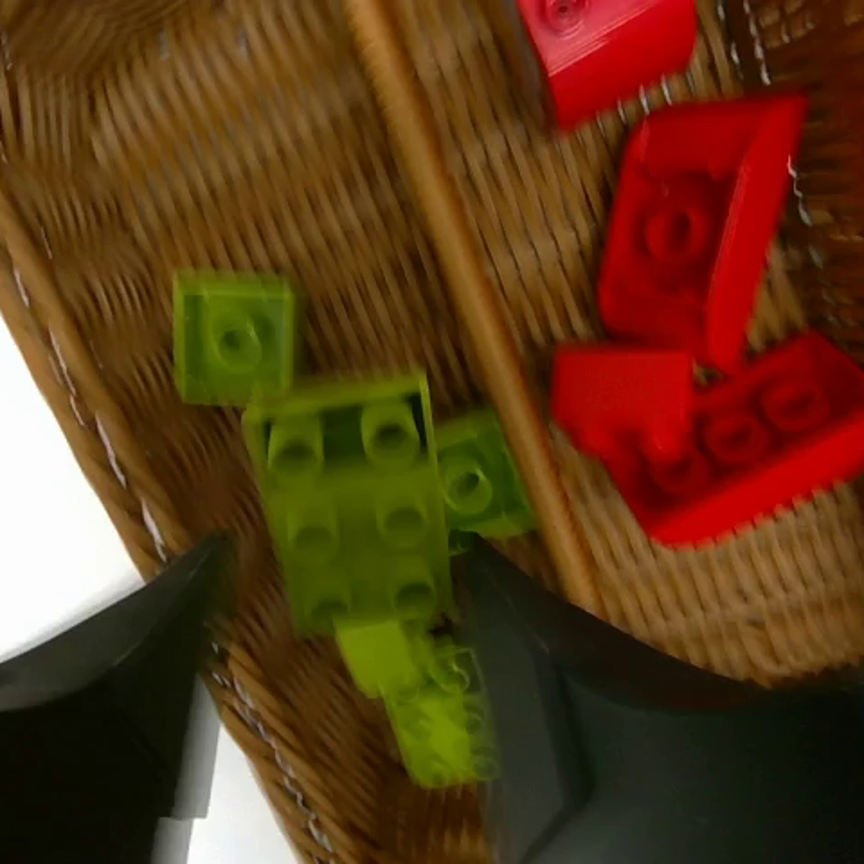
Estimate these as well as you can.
Find the left/right offset of the yellow-green lego near <342, 450> relative to the tips of the gripper. right 0.1 cm
does the green brick near <234, 319> fall within 10 cm of gripper tips
Return a boolean. true
How far must the end effector move forward until its tips are level with the red lego near <702, 189>? 6.8 cm
teleop check: sideways distance from claw to the red lego near <702, 189>? right 8.4 cm
For this image, determine the depth of the yellow-green lego near <342, 450>. 13.4 cm
